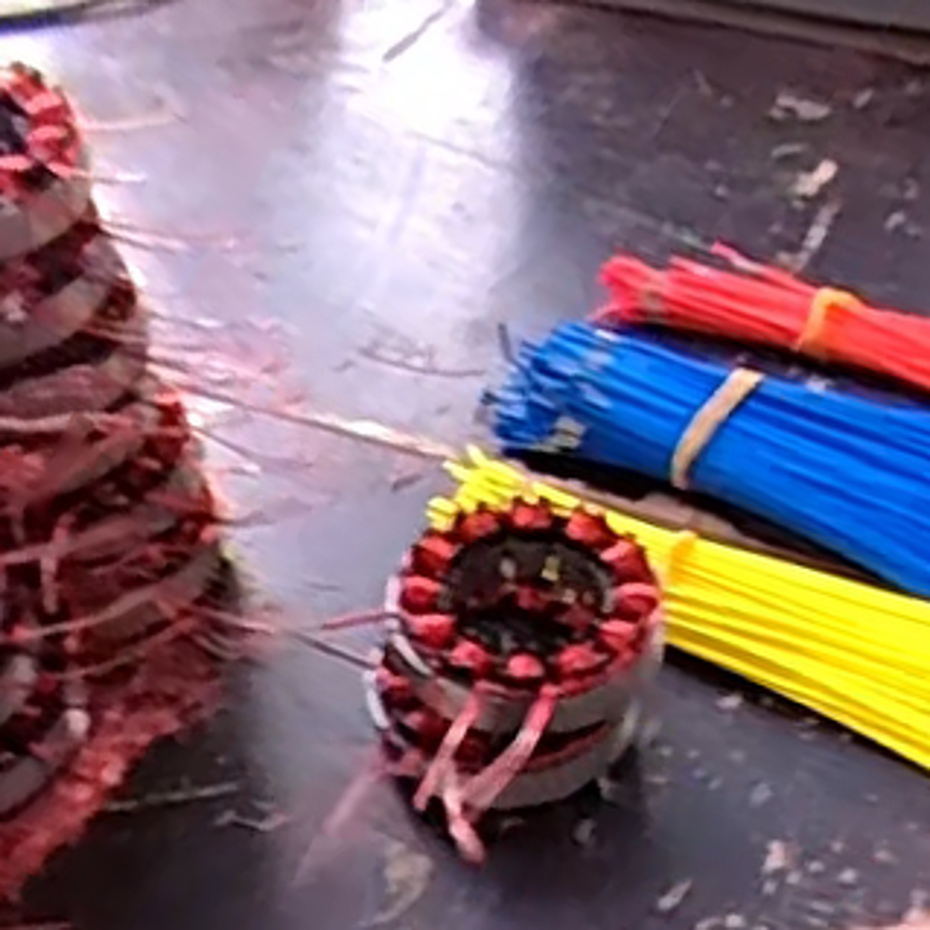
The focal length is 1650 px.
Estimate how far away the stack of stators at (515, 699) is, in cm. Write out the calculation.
Opposite edges: (478, 500), (478, 859)
Real span ≈ 11.8 cm
Apparent span = 859 - 500 = 359 px
Distance from the camera = focal length * real span / apparent span = 1650 * 11.8 / 359 = 54.2 cm
